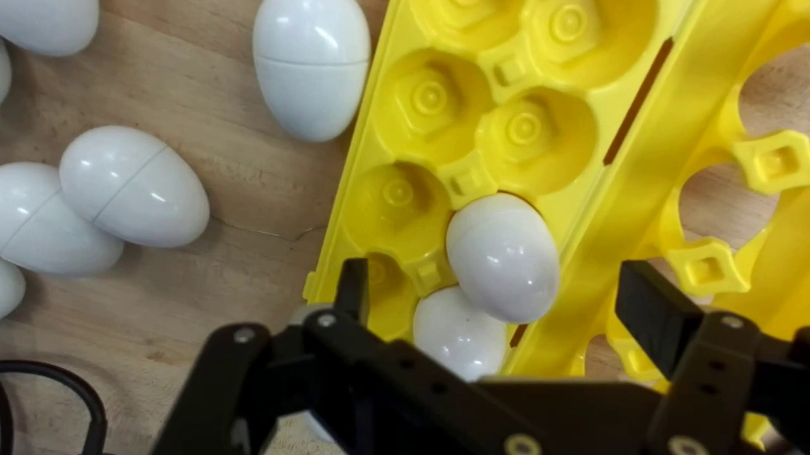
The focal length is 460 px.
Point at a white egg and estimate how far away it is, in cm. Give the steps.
Position in the image: (130, 184)
Opposite edges: (112, 234), (160, 141)
Apparent span = √((160 − 112)² + (234 − 141)²) = 105 px
Physical span ≈ 4.4 cm
Depth = focal length × physical span ÷ apparent span = 460 × 4.4 ÷ 105 = 19.3 cm
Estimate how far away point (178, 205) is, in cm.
20.0
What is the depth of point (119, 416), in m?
0.30
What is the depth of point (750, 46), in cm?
19.2
